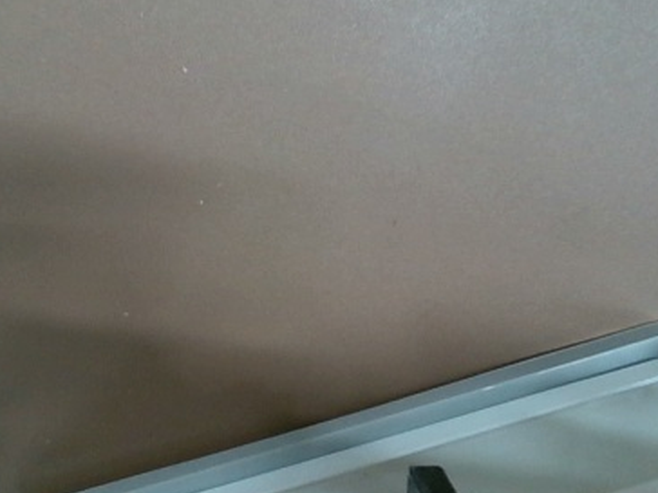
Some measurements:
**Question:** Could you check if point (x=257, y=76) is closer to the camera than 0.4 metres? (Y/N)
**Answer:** Y.

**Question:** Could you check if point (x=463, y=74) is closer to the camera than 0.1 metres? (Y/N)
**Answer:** N.

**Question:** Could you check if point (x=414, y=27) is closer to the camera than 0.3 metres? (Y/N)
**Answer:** Y.

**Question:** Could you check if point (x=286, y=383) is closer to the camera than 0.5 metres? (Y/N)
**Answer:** Y.

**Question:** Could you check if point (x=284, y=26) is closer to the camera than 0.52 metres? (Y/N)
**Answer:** Y.

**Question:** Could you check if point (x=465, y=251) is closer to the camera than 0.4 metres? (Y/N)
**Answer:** Y.

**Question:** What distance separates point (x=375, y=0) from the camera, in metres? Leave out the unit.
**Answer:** 0.230

